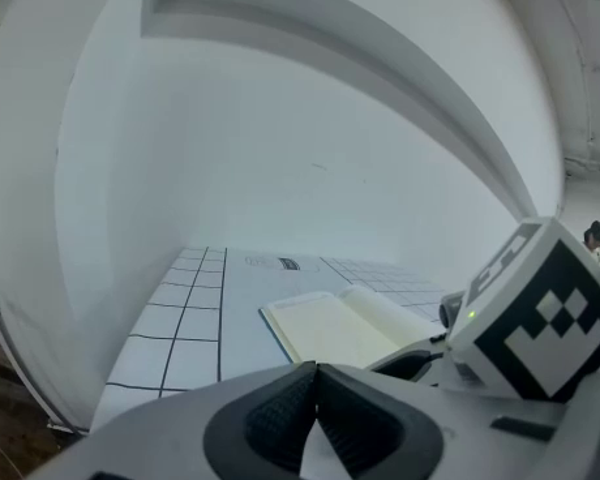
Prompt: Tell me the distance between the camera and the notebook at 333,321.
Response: 11.4 inches

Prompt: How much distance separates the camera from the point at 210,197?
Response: 20.0 inches

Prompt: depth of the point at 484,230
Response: 39.9 inches

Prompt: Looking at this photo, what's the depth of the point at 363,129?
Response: 23.4 inches

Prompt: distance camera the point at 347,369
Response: 3.4 inches

